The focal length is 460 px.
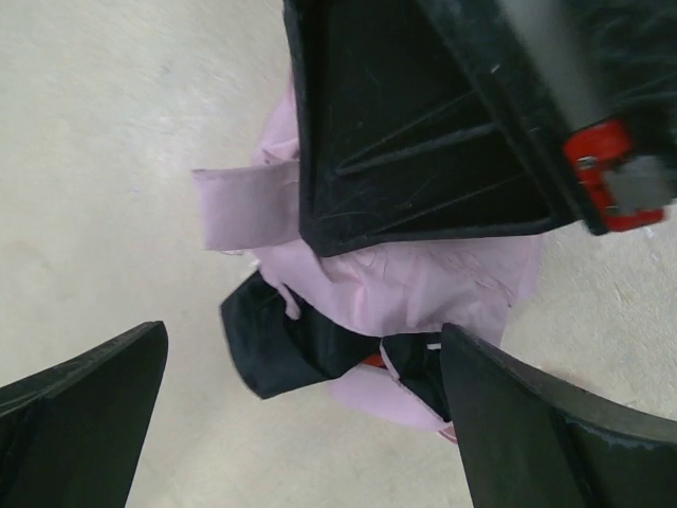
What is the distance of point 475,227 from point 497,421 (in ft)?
0.141

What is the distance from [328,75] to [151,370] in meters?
0.097

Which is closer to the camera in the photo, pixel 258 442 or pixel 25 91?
pixel 25 91

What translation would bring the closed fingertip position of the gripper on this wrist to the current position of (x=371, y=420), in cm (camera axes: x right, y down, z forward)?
(2.8, 5.5, 7.3)

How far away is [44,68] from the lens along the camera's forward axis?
7.61 inches

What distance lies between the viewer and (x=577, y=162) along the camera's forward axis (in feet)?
0.225

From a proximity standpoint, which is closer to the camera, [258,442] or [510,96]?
[510,96]

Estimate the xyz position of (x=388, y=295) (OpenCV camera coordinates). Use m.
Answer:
(0.015, 0.013, 0.138)

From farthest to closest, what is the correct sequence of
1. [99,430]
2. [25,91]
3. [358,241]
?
1. [25,91]
2. [358,241]
3. [99,430]

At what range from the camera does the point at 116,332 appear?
9.21 inches

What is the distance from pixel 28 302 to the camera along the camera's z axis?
0.785 feet

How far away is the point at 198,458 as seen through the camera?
25.2cm

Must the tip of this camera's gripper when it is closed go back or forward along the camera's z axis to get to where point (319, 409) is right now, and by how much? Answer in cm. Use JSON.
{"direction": "forward", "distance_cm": 7.6}

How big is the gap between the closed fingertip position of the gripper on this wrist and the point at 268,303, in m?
0.027

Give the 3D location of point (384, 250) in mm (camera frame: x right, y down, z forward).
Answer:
(14, -1, 138)

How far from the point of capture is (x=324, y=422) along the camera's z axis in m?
0.227

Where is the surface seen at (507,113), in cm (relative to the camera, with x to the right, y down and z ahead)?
(2.6, -2.1, 7.0)

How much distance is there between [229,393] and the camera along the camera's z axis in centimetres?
23.3

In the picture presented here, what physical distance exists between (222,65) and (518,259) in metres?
0.132

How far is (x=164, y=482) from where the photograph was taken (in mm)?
265

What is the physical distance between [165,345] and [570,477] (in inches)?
4.65

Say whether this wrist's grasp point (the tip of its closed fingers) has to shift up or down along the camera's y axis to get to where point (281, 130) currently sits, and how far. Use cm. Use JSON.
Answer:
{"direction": "up", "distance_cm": 6.4}

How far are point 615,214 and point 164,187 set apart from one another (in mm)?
178

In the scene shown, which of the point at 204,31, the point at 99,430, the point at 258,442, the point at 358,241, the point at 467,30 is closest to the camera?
the point at 467,30

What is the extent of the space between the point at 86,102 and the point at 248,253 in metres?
0.096

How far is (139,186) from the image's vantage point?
0.203 m

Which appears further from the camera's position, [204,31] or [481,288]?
[204,31]
